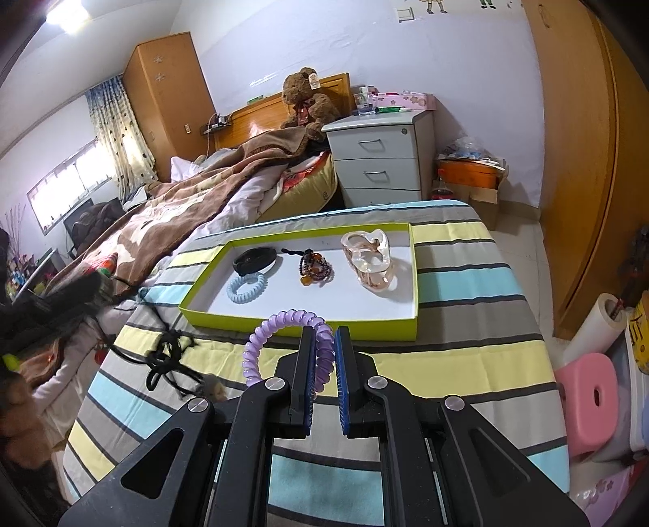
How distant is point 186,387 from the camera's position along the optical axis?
0.732 feet

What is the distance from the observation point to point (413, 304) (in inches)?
9.44

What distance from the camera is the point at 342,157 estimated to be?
39.92 inches

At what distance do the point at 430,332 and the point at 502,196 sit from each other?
1.337m

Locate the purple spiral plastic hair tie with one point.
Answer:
(280, 337)

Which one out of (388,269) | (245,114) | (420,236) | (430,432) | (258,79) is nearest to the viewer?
(430,432)

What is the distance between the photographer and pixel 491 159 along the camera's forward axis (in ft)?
3.112

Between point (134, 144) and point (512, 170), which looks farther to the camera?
point (134, 144)

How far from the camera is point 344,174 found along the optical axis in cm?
107.1

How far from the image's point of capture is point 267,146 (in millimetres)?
1091

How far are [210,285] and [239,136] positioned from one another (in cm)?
194.3

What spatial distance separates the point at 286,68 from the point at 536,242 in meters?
1.854

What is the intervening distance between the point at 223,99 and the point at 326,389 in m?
2.425

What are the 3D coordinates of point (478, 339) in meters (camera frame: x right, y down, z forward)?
(0.139, 0.060, 0.187)

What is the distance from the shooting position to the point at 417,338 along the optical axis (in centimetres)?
20.9

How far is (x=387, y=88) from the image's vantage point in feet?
3.497

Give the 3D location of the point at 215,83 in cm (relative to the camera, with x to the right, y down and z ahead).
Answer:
(-98.8, -173.5, 164.4)

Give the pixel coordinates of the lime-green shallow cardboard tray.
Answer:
[300, 326]

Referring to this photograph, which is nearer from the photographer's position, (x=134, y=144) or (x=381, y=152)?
(x=381, y=152)
